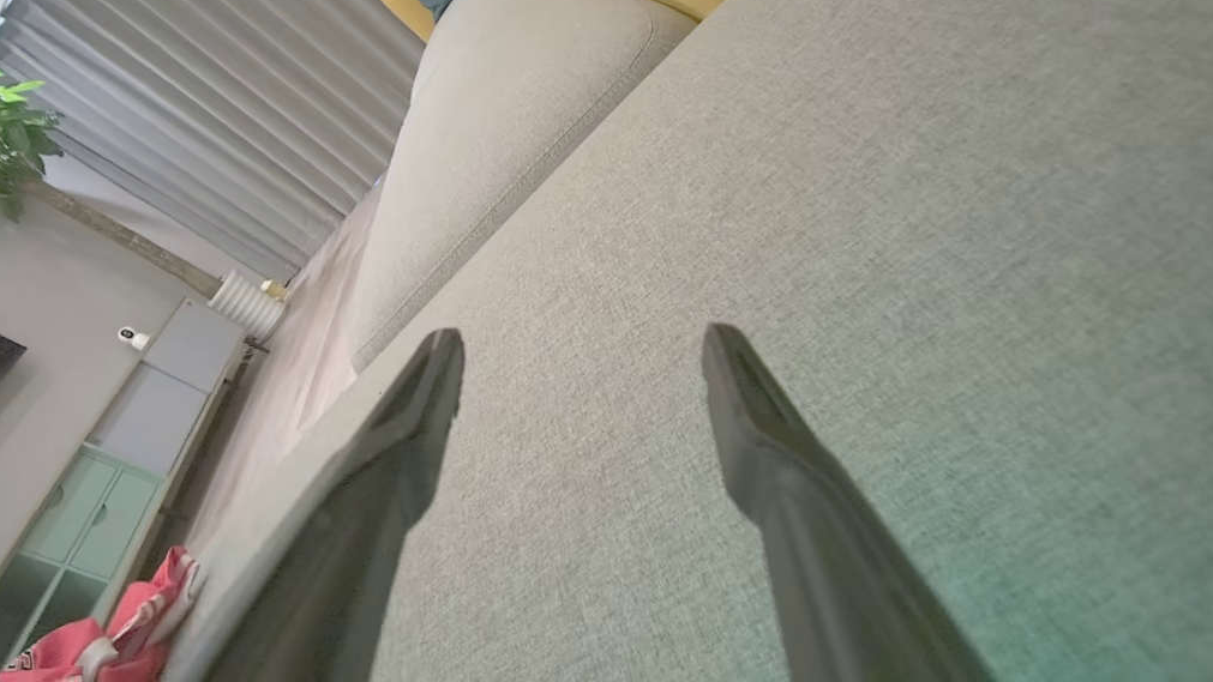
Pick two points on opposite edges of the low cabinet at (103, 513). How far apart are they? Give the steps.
True span ~ 36.3 cm
Edge pixels: (55, 483), (147, 540)
Apparent span = sqrt((147 - 55)**2 + (540 - 483)**2) = 108 px
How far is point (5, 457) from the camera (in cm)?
214.4
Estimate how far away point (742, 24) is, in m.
0.315
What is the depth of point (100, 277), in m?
2.998
